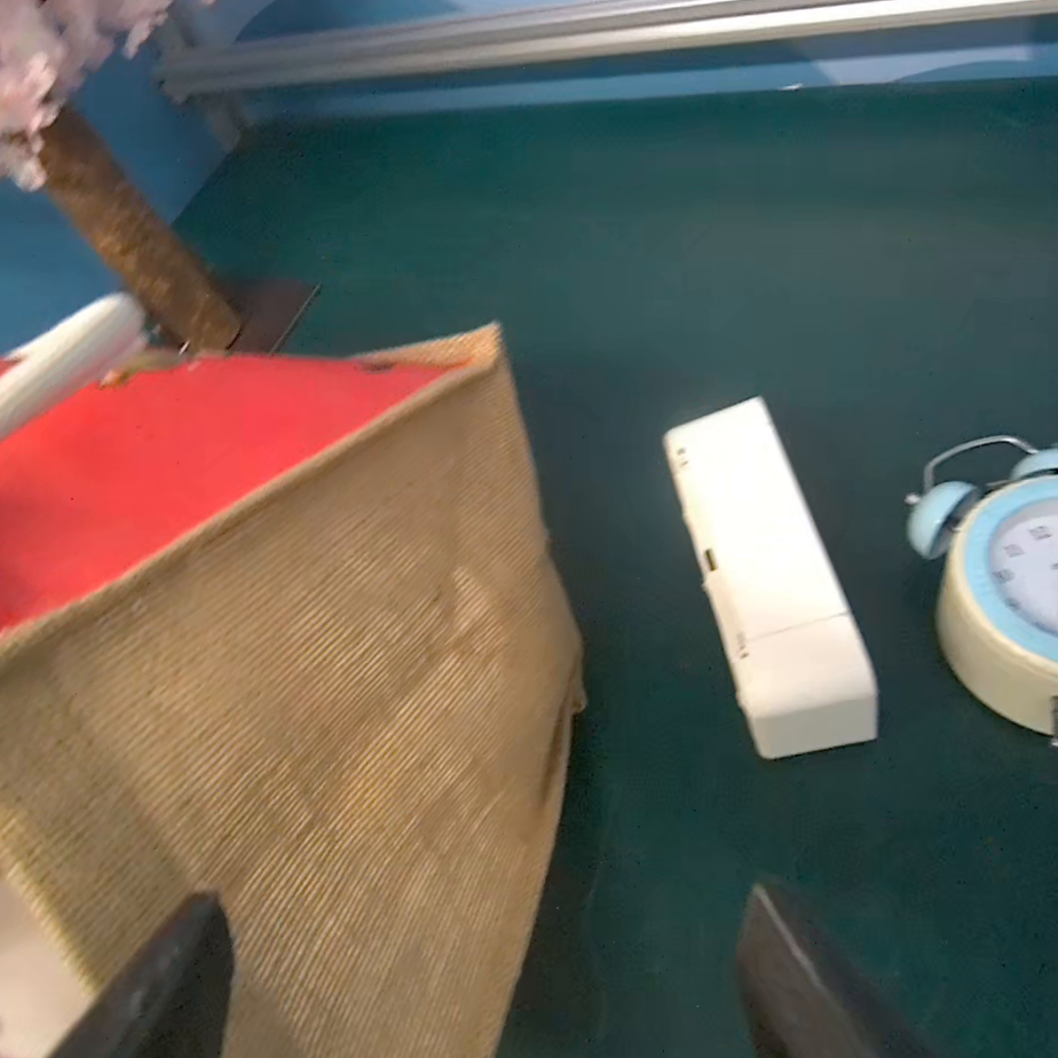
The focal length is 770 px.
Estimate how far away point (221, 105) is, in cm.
87.9
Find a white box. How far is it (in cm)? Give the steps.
Location: (786, 622)
Edges: (715, 414), (826, 747)
Span in the image = √((826 - 715)² + (747 - 414)²) = 351 px
Physical span ≈ 14.9 cm
Distance from the camera = focal length × physical span / span in the image = 770 × 14.9 / 351 = 32.7 cm
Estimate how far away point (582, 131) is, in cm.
67.5
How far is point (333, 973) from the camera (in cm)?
20.5
